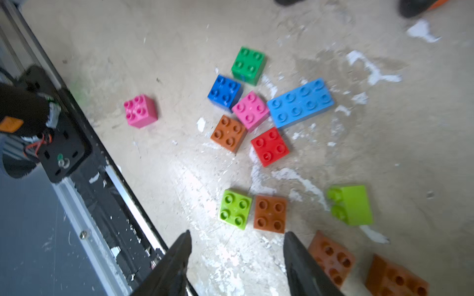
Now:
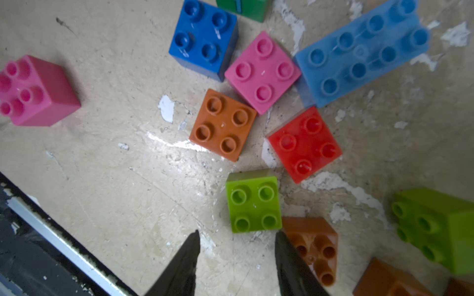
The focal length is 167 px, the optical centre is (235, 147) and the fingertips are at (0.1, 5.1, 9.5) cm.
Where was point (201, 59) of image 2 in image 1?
[222, 101]
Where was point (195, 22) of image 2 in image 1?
[221, 85]
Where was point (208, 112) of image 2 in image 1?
[221, 125]
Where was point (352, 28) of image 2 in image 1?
[293, 92]
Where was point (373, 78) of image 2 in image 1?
[305, 115]
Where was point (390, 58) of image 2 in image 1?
[312, 106]
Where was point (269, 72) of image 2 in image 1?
[253, 108]
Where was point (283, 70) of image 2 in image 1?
[259, 108]
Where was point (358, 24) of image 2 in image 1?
[297, 90]
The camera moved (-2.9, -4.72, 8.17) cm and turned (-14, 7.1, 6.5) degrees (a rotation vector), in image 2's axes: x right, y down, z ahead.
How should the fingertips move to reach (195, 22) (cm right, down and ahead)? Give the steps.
In image 1: (221, 85)
Lens distortion: small, but non-square pixels can throw off triangulation
Depth ≈ 9.3 cm
Right of the camera ≈ -2.3 cm
Down from the camera ≈ -6.5 cm
Offset = (right, down, depth) - fingertips = (-2.3, -6.5, 9.3) - (0.1, 5.1, 9.5) = (-2.4, -11.6, -0.2) cm
Would closing now pinch that exact spot? no
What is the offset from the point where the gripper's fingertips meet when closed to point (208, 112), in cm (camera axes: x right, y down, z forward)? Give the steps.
In image 1: (221, 125)
Lens distortion: small
Without the rotation = (221, 125) rotated by (14, -7.1, -6.5) degrees = (193, 84)
Shift in y = 84 - 112 = -28 px
Pixels from centre = 84 - 147 = -63 px
Depth = (focal length * move down - pixels from centre * move ahead) / shift = (167 * (-4.72) - (-63) * 8.17) / (-28) = (-788.24 - (-514.71)) / (-28) = -273.53 / (-28) = 9.8 cm
Right of the camera = (x - centre x) * depth / focal length = (208 - 235) * 9.8 / 167 = -1.6 cm
Down from the camera = (y - centre y) * depth / focal length = (112 - 147) * 9.8 / 167 = -2.1 cm
Offset = (right, down, depth) - fingertips = (-1.6, -2.1, 9.8) - (0.1, 5.1, 9.5) = (-1.7, -7.2, 0.3) cm
Would closing now pinch that exact spot? no
